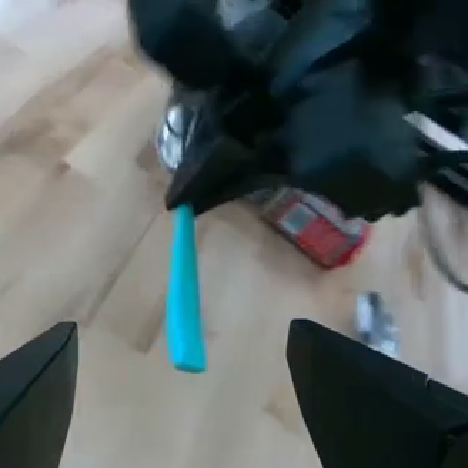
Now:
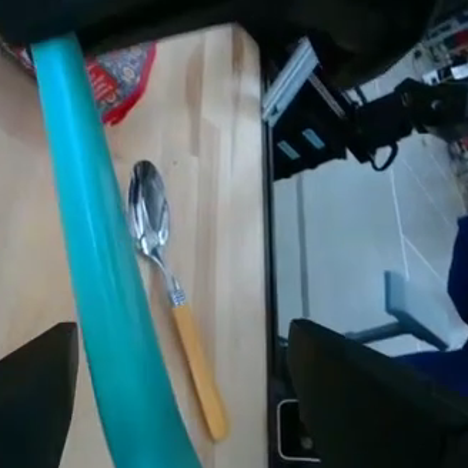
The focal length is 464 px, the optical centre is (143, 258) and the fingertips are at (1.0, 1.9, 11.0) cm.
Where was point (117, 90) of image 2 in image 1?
[347, 240]
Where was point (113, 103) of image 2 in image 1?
[345, 250]
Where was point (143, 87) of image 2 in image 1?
[363, 241]
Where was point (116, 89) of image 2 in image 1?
[346, 239]
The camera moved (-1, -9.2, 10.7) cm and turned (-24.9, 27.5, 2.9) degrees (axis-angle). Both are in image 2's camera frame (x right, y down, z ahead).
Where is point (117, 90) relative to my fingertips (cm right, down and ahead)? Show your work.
Match in image 1: (347, 240)
Lens distortion: small
With the camera's turn undone = (347, 240) rotated by (24.9, -27.5, -2.9) degrees = (112, 23)
Parallax in y = 23 - 90 = -67 px
Pixels from centre = 23 - 258 = -235 px
Depth = (focal length * move down - pixels from centre * move ahead) / parallax = (464 * (-9.2) - (-235) * 10.7) / (-67) = (-4268.8 - (-2514.5)) / (-67) = -1754.3 / (-67) = 26.2 cm
Right of the camera = (x - centre x) * depth / focal length = (117 - 143) * 26.2 / 464 = -1.5 cm
Down from the camera = (y - centre y) * depth / focal length = (90 - 258) * 26.2 / 464 = -9.5 cm
From the fingertips = (right, down, depth) - fingertips = (-1.5, -9.5, 26.2) - (1.0, 1.9, 11.0) = (-2.5, -11.4, 15.2) cm
Between the fingers? no
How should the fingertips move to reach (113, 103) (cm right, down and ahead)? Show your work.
Match in image 1: (345, 250)
Lens distortion: small
With the camera's turn undone = (345, 250) rotated by (24.9, -27.5, -2.9) degrees = (110, 34)
Parallax in y = 34 - 103 = -69 px
Pixels from centre = 34 - 258 = -224 px
Depth = (focal length * move down - pixels from centre * move ahead) / parallax = (464 * (-9.2) - (-224) * 10.7) / (-69) = (-4268.8 - (-2396.8)) / (-69) = -1872 / (-69) = 27.1 cm
Right of the camera = (x - centre x) * depth / focal length = (113 - 143) * 27.1 / 464 = -1.8 cm
Down from the camera = (y - centre y) * depth / focal length = (103 - 258) * 27.1 / 464 = -9.1 cm
From the fingertips = (right, down, depth) - fingertips = (-1.8, -9.1, 27.1) - (1.0, 1.9, 11.0) = (-2.8, -11.0, 16.1) cm
Between the fingers? no
